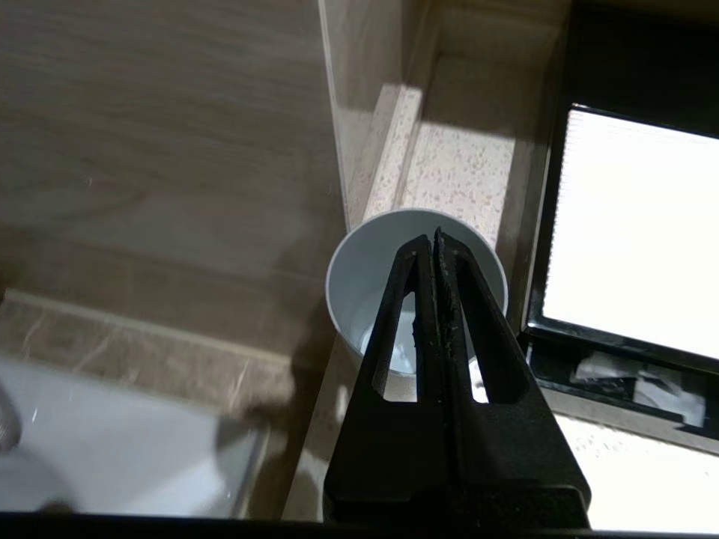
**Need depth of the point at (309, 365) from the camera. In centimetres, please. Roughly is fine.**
57 centimetres

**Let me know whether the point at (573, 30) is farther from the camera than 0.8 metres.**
no

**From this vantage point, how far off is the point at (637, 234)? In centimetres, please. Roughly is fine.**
26 centimetres

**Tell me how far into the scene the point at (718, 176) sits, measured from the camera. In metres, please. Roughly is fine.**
0.27 metres

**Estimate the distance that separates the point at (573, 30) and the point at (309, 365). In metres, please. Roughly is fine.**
0.42 metres

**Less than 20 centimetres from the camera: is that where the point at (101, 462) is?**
no

